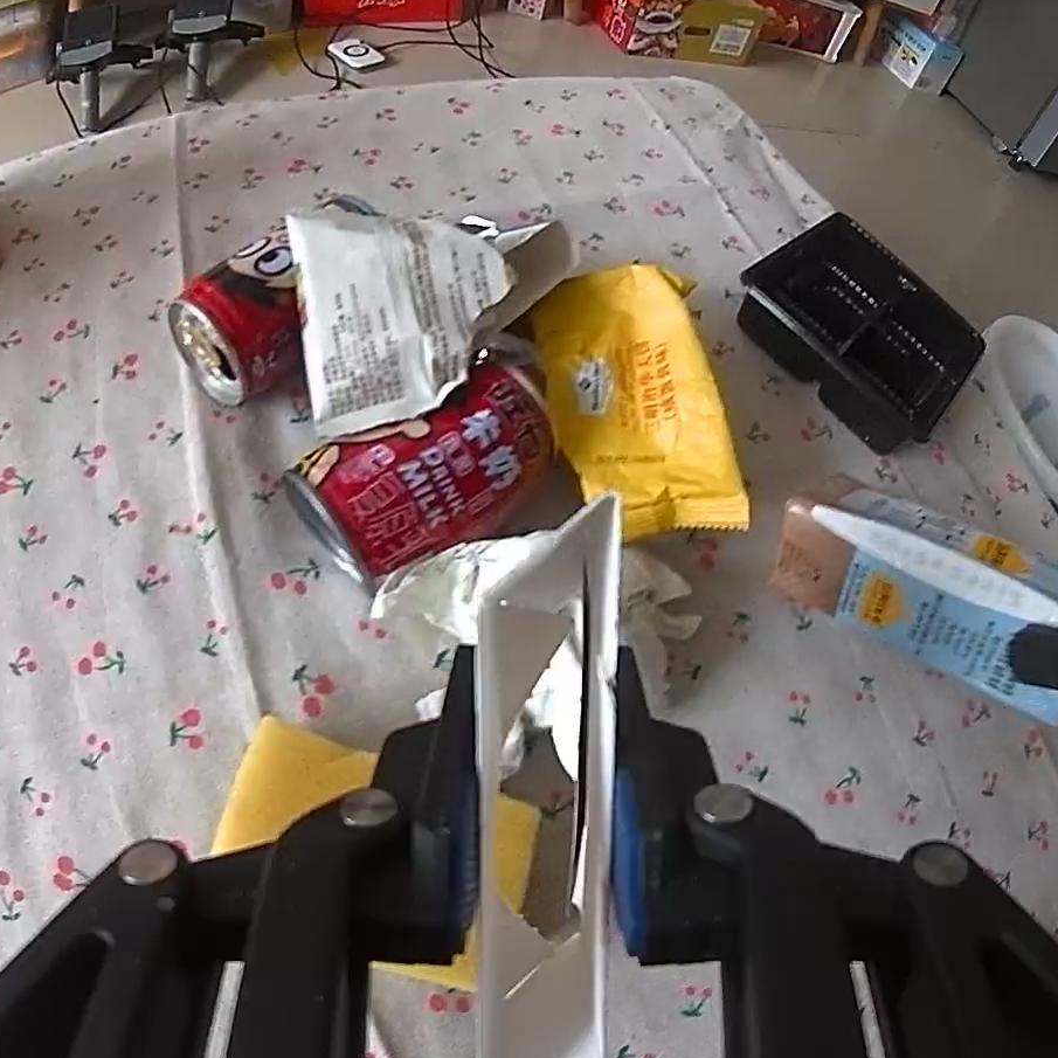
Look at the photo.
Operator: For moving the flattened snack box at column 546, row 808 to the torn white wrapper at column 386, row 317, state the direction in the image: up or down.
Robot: Up
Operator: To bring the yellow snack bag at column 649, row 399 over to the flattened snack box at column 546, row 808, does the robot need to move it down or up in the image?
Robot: Down
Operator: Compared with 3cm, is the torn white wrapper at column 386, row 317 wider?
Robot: Yes
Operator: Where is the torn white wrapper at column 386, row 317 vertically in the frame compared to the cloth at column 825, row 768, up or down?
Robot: Up
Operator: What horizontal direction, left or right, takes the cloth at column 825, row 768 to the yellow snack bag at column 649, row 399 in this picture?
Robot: Left
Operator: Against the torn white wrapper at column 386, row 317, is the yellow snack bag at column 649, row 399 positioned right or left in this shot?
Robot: Right
